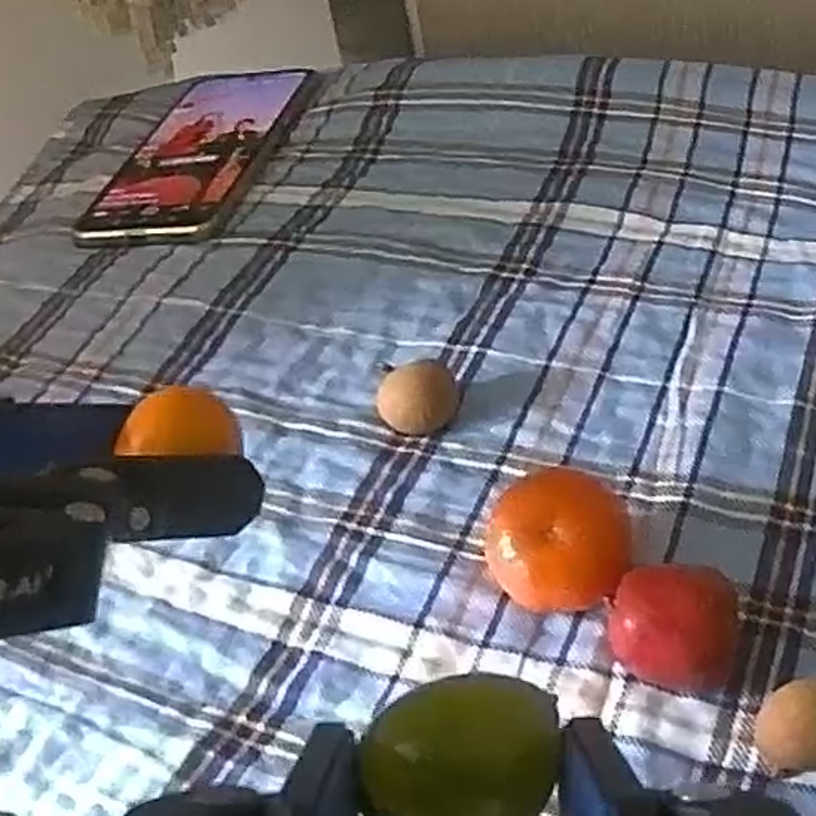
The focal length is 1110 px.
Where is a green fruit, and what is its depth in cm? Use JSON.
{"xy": [452, 761], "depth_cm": 13.2}
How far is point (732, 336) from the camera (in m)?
0.375
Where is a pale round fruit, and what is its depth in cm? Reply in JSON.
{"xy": [807, 721], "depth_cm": 24.5}
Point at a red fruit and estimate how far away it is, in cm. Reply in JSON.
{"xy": [675, 614], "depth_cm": 26.1}
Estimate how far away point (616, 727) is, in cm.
27.1
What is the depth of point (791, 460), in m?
0.328
